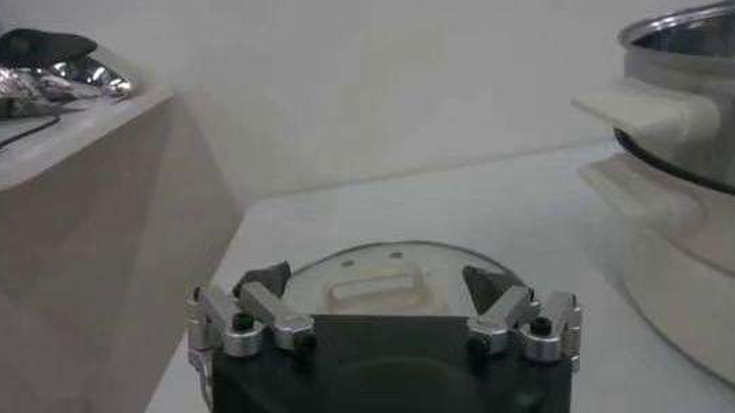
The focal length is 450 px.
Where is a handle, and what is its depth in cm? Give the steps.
Position in the image: (660, 114)
Opposite edges: (583, 94), (717, 129)
Apparent size = √((717 − 583)² + (129 − 94)²) = 138 px
True size ≈ 7.8 cm
Depth = focal length × true size / apparent size = 450 × 7.8 / 138 = 25.4 cm
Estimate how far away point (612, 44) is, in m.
0.63
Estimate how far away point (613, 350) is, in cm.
34.2
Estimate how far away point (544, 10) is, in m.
0.62
